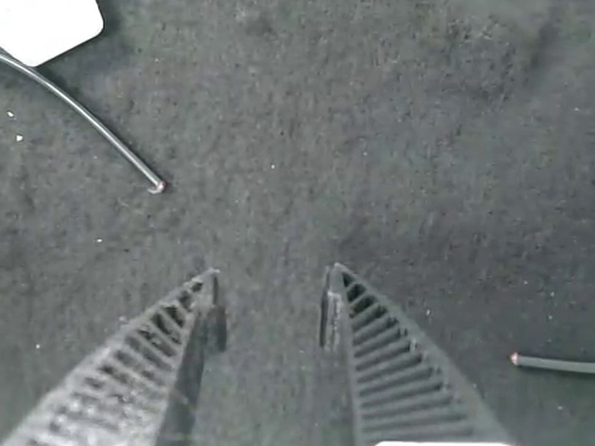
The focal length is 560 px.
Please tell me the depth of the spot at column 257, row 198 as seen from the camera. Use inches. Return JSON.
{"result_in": 6.6}
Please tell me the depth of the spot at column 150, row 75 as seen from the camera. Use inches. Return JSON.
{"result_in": 7.0}
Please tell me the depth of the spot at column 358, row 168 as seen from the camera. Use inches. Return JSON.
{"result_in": 6.5}
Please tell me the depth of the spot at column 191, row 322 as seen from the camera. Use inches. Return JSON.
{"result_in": 4.3}
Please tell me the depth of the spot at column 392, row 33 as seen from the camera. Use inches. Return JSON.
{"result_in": 6.6}
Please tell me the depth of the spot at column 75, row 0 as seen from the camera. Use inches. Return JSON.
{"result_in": 6.4}
